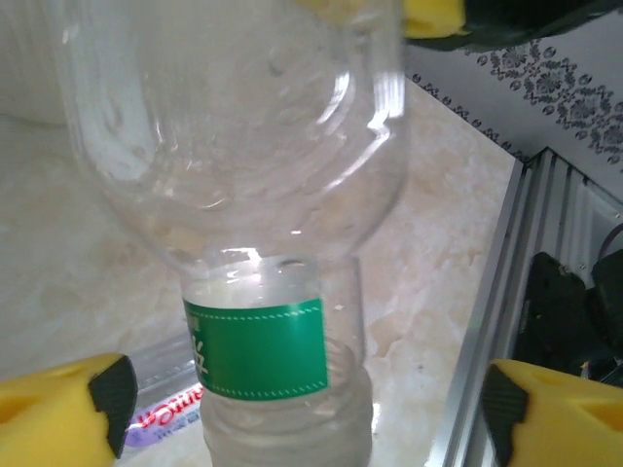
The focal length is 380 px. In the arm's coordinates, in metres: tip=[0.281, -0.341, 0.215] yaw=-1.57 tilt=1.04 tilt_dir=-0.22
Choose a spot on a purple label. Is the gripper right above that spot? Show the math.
Purple label: at (157, 422)
Spot straight below the gripper: (200, 432)
Error right in the image ≈ -0.029 m
Error up in the image ≈ 0.001 m
Image right, in the arm's axes = (cos(yaw), sin(yaw)) = (cos(-1.57), sin(-1.57)) = (0.001, -1.000)
Image up, in the arm's axes = (-sin(yaw), cos(yaw)) = (1.000, 0.001)
Move = error right × image right + error up × image up = -0.029 × (0.001, -1.000) + 0.001 × (1.000, 0.001) = (0.001, 0.029) m
Target = tip + move = (0.281, -0.341) + (0.001, 0.029) = (0.282, -0.312) m
Distance to move = √(0.001² + 0.029²) = 0.029 m
Lined up (within 0.02 m)? 0.029 ≥ 0.02, so no
